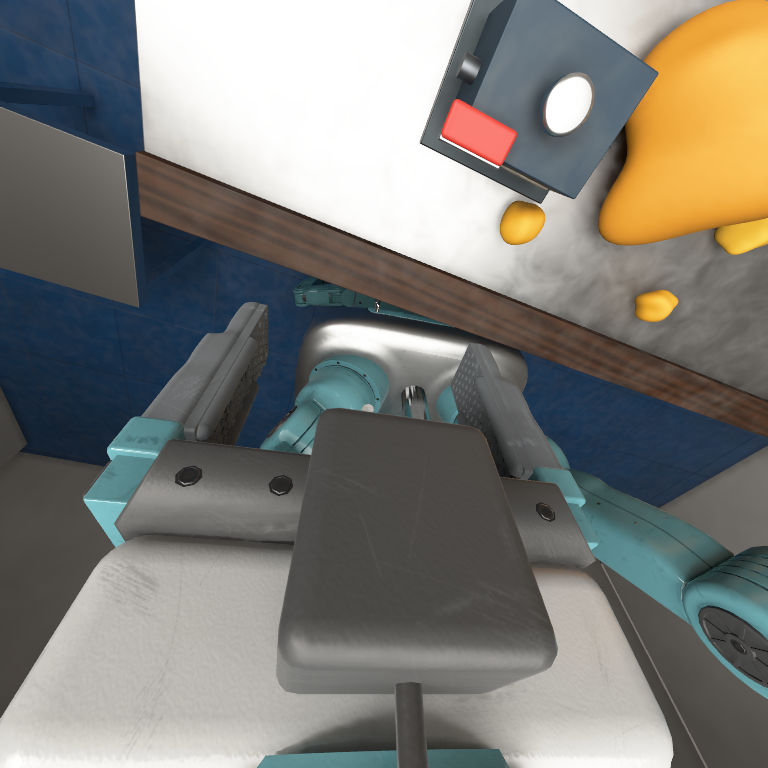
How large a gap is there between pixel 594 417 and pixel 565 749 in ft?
7.200

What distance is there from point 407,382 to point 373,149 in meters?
0.389

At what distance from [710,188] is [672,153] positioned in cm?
5.8

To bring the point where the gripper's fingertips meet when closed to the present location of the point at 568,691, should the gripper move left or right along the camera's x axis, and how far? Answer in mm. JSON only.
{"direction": "right", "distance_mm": 36}

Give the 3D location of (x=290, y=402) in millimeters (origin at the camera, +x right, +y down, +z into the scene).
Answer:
(-509, 101, 1733)

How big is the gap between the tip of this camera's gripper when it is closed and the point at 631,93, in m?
0.380

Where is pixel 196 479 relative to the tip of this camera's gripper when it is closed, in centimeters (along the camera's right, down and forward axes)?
(-2.9, 3.6, -9.4)

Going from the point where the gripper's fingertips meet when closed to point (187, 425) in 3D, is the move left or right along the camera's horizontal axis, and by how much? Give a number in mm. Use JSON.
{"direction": "left", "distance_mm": 44}

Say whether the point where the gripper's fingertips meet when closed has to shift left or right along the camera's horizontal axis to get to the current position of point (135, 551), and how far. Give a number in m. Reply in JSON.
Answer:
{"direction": "left", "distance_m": 0.032}

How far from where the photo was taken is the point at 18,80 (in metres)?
0.915

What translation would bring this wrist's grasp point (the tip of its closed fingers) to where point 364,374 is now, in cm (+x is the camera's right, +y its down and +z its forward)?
(-2.8, 0.0, 42.6)

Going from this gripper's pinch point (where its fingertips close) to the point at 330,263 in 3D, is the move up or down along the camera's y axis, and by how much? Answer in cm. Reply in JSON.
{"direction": "up", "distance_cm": 17.1}

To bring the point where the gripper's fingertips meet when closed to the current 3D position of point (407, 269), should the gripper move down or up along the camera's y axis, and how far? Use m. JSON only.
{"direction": "up", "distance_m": 0.165}

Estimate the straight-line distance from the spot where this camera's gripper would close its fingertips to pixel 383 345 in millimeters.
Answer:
444

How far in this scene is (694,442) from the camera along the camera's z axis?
2.042m

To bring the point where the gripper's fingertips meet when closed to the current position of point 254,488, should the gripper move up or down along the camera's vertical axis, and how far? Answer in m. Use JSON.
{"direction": "down", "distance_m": 0.038}

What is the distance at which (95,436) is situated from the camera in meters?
1.864

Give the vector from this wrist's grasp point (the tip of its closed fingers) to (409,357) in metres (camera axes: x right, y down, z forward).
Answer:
(0.057, -0.034, 0.457)

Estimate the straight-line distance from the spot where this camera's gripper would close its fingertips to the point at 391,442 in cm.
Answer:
10.9

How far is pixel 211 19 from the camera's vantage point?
348 millimetres
